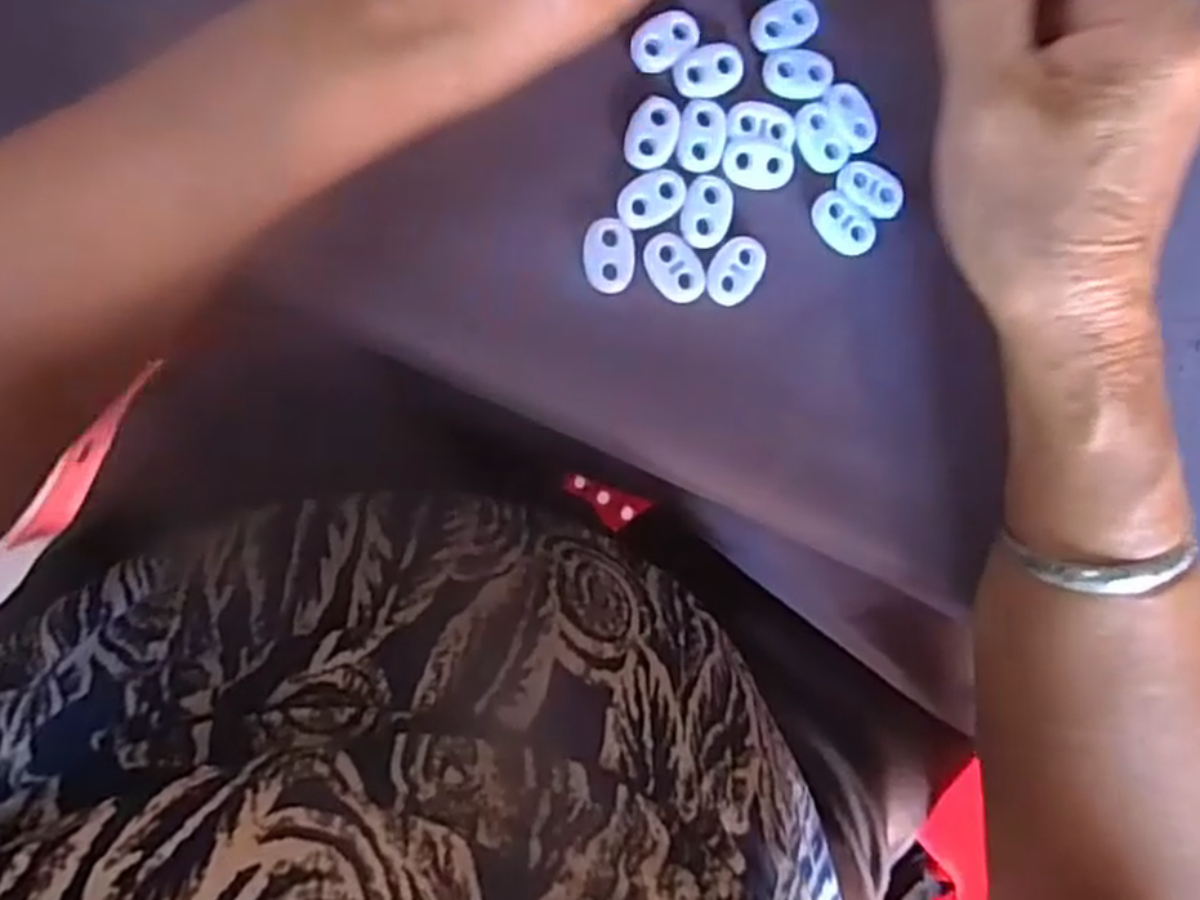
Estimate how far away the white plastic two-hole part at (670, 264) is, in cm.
29.5
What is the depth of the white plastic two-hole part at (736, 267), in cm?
29.9
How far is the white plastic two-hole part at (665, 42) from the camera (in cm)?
29.5
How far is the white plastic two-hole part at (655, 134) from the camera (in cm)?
29.4
